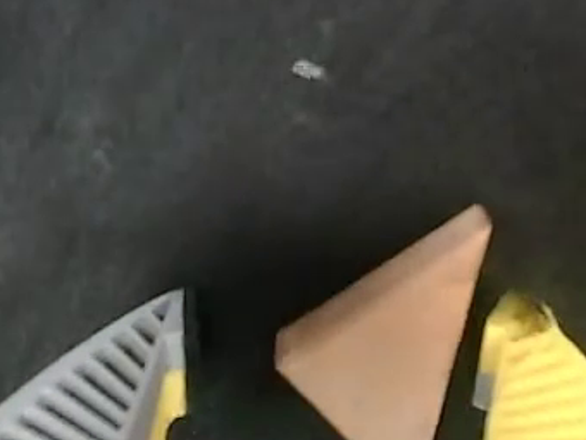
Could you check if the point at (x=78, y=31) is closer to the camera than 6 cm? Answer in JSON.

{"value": false}

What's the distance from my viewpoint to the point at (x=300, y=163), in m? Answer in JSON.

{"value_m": 0.106}

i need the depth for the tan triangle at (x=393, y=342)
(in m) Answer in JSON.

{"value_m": 0.113}

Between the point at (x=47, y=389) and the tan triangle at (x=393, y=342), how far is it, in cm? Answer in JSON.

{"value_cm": 4.8}

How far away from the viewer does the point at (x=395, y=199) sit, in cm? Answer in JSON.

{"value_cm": 10.9}

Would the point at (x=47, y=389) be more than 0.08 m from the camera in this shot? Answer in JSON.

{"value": true}

